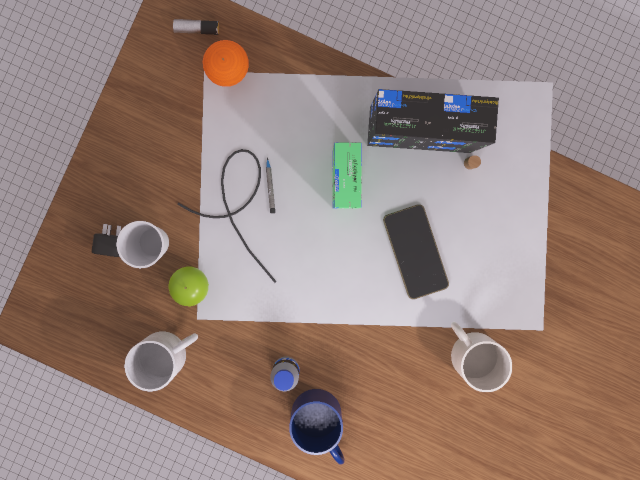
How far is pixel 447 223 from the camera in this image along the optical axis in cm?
145.2

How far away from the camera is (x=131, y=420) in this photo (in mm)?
2113

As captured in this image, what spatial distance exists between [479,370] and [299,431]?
0.303 m

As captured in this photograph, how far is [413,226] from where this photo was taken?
4.738 feet

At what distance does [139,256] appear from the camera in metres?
1.412

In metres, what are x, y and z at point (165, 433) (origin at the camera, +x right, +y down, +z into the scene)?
(-0.358, 0.449, 2.114)

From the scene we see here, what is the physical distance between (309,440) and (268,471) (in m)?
0.728

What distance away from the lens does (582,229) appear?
145.3 cm

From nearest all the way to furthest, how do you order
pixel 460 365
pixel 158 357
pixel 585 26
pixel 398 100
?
pixel 398 100
pixel 460 365
pixel 158 357
pixel 585 26

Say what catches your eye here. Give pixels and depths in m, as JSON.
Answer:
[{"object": "pen", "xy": [270, 187], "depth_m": 1.442}, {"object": "mug", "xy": [480, 361], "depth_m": 1.455}]

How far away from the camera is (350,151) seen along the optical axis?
4.205 feet

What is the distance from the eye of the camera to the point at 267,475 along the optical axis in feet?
6.945

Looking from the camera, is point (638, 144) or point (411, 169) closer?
point (411, 169)

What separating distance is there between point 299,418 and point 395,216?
357mm

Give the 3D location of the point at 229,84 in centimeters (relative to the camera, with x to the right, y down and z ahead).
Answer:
(-14.0, -24.0, 140.5)

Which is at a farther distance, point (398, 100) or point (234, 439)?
point (234, 439)

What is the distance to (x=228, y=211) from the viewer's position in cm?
144.7

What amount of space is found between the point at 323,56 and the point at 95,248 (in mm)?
467
